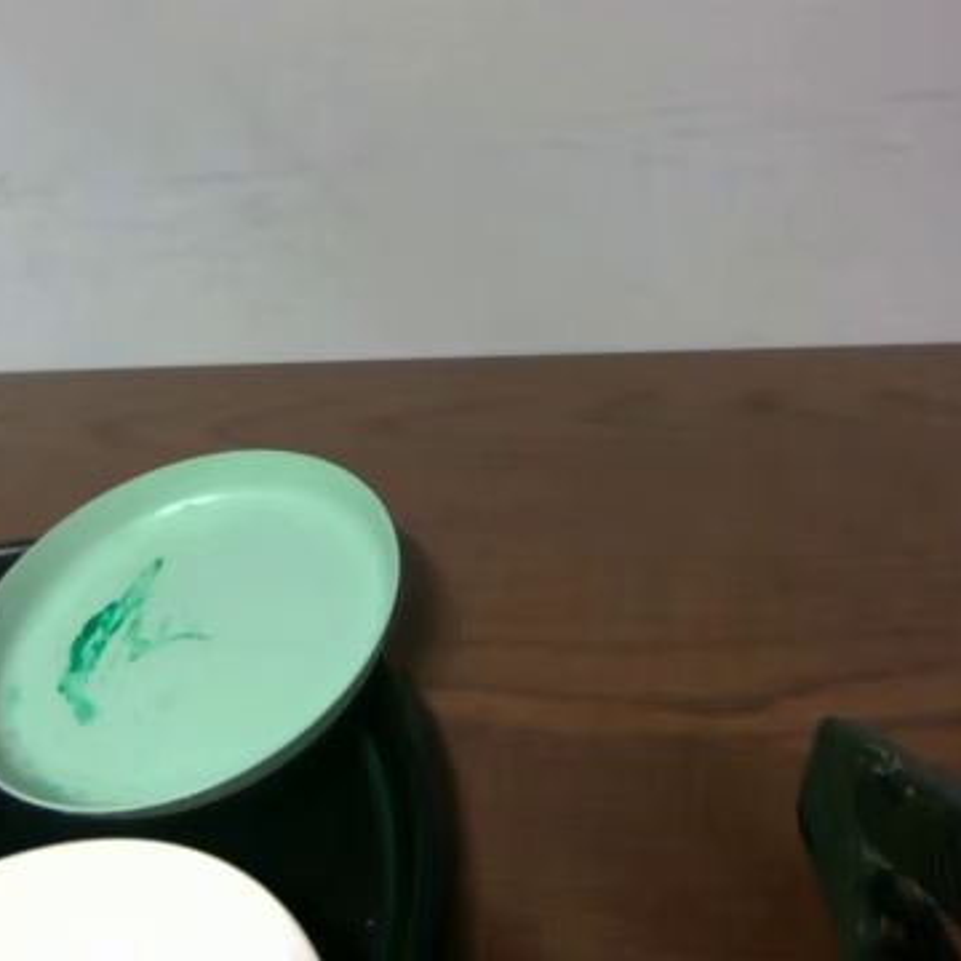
Aligning the fingers with the white plate at [116, 903], as seen in the wrist camera, takes a vertical move of 15.0 centimeters down.
The off-center distance of the white plate at [116, 903] from the gripper centerline is 7.3 centimeters left.
To be level with the white plate at [116, 903], the gripper must still advance 10.8 centimeters.
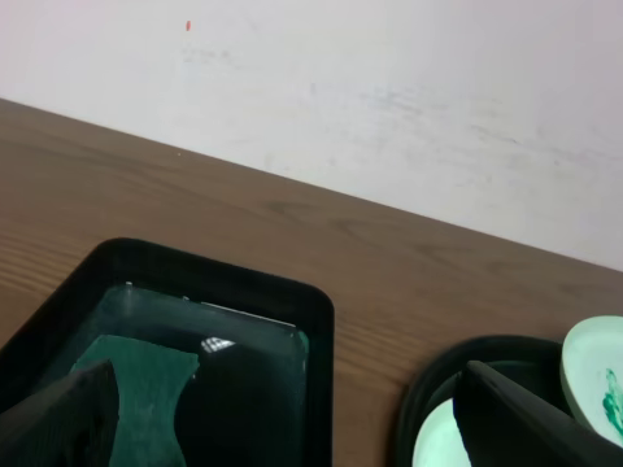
Aligning the fingers with the sponge at [149, 388], as seen in the wrist camera, takes a vertical move of 11.4 centimeters down.
The off-center distance of the sponge at [149, 388] from the gripper centerline is 7.9 centimeters left.
To be level with the sponge at [149, 388], the gripper must still advance 10.7 centimeters.
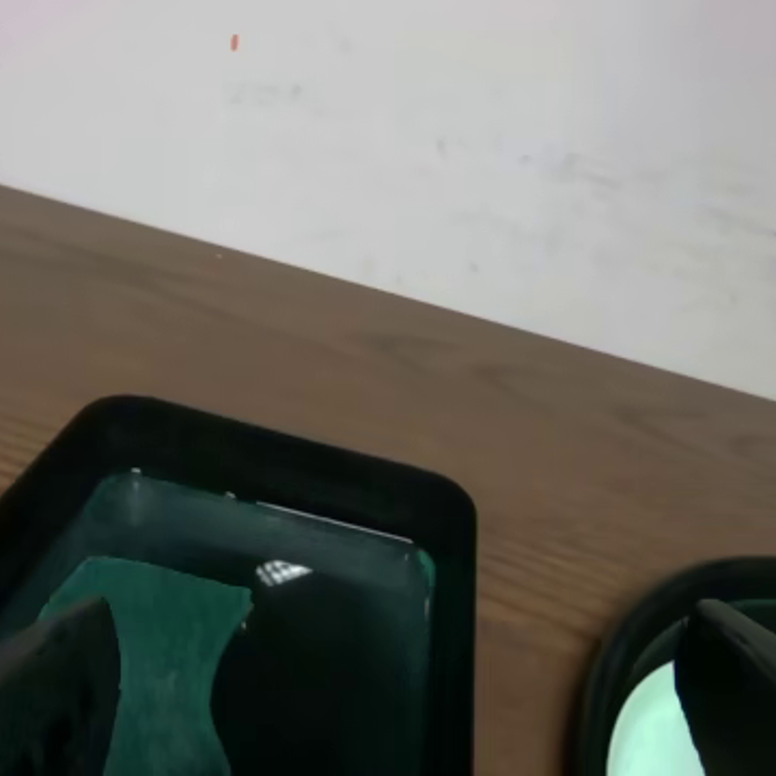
Aligning the fingers with the sponge at [158, 658], as seen in the wrist camera, takes a vertical move of 11.4 centimeters down.
The off-center distance of the sponge at [158, 658] from the gripper centerline is 8.2 centimeters left.
To be level with the sponge at [158, 658], the gripper must still advance 10.1 centimeters.
